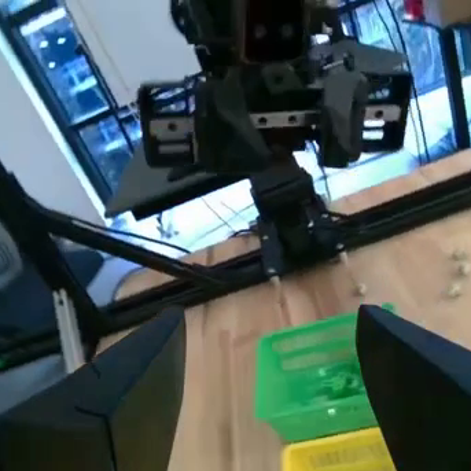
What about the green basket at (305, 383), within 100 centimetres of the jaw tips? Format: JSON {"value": true}
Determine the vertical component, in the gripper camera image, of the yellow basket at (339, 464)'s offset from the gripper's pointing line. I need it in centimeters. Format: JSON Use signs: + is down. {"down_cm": 24.1}
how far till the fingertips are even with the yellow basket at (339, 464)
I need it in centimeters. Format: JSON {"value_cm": 18.4}
